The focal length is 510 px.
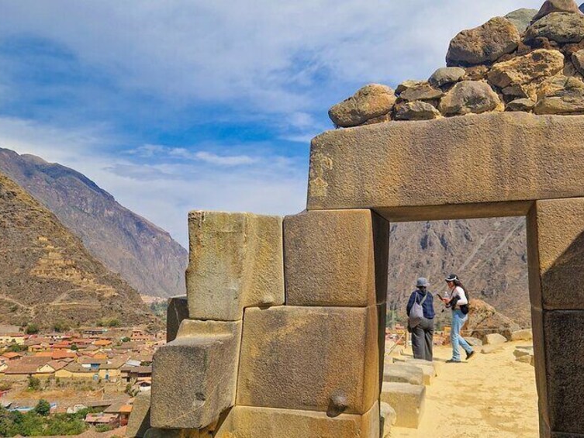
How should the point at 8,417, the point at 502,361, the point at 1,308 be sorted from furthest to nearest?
the point at 1,308
the point at 8,417
the point at 502,361

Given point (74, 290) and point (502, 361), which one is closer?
point (502, 361)

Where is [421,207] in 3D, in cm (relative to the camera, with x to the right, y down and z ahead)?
(88, -8, 345)

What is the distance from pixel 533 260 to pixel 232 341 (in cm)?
214

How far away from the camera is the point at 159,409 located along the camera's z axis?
3243 millimetres

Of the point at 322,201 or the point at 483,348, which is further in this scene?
the point at 483,348

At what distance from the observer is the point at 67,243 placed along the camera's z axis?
2642 inches

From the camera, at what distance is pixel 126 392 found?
3330 cm

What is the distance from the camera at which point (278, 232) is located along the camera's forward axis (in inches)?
149

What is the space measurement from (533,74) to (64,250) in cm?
6790

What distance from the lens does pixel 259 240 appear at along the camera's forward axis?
148 inches

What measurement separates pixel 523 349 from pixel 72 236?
230ft

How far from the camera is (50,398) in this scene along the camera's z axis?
32437mm

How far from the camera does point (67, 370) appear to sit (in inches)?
1456

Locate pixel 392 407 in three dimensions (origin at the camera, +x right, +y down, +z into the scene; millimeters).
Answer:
(1126, 2104, 5692)

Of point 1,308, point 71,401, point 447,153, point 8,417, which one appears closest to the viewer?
point 447,153

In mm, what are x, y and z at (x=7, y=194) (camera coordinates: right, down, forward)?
(-36197, -3158, 65367)

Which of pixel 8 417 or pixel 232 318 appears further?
pixel 8 417

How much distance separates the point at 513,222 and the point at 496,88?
6873 cm

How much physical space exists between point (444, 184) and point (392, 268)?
74337 mm

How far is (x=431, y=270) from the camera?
2697 inches

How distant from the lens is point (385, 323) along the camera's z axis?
4024 mm

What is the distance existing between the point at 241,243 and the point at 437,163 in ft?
4.75
